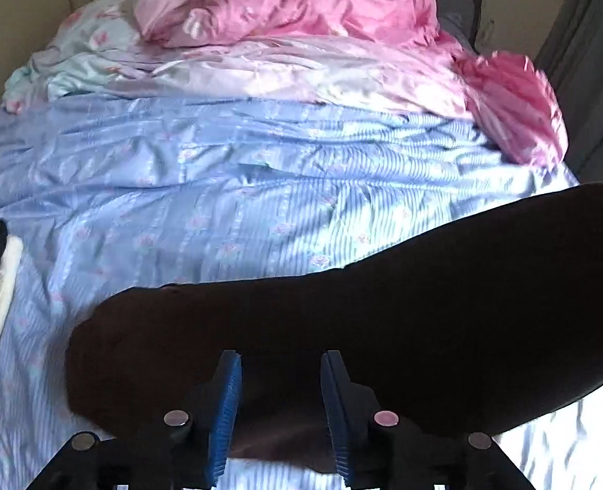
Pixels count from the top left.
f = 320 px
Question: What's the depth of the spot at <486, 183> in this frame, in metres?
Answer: Around 0.484 m.

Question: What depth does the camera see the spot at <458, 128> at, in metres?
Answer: Around 0.556 m.

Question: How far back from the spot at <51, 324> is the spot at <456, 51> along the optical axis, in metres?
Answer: Around 0.394 m.

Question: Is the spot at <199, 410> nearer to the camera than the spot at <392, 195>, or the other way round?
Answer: The spot at <199, 410>.

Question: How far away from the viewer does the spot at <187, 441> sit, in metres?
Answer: Around 0.065 m.

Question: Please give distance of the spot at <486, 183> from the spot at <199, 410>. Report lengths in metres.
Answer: Around 0.566 m.

